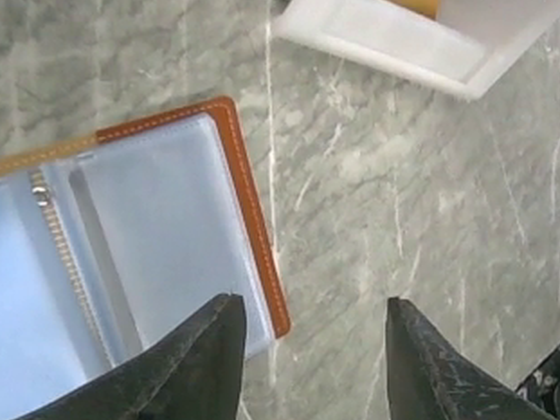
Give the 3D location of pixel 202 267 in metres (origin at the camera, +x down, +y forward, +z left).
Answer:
(0.022, 0.267, 0.028)

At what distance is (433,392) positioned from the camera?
0.297 ft

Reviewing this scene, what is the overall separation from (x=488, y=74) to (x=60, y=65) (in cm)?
18.8

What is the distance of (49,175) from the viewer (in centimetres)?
24.2

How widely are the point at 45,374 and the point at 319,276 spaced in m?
0.128

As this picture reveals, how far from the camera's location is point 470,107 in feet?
1.249

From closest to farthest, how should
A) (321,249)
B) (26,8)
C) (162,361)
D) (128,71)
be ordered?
(162,361) → (26,8) → (128,71) → (321,249)

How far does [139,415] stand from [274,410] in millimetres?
230

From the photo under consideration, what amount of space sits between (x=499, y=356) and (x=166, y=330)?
22.5 centimetres

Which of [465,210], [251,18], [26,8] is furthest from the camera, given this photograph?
[465,210]

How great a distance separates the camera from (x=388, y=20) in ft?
0.919

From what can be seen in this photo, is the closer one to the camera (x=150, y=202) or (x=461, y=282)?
(x=150, y=202)

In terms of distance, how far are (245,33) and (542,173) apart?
226mm

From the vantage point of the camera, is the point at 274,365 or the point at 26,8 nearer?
the point at 26,8

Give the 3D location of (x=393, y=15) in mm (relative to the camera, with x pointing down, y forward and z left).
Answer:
(-77, 280, -46)

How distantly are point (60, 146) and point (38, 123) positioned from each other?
0.010m

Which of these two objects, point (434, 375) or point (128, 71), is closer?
point (434, 375)

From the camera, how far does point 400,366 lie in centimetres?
11.4

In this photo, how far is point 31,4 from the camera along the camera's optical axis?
24.3 centimetres

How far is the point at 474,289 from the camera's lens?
0.387 metres

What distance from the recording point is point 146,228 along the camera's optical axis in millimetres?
254

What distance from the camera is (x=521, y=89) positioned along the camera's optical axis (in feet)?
1.338

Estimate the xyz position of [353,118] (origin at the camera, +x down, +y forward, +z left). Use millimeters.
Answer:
(-43, 329, -35)
